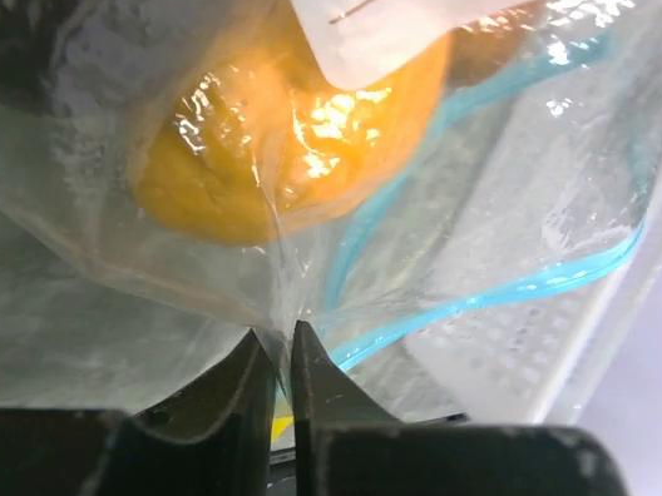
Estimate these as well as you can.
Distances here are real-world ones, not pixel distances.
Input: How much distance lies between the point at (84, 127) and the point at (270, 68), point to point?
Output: 2.0 inches
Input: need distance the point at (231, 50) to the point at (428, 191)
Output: 7.2 inches
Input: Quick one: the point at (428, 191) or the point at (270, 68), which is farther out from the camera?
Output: The point at (428, 191)
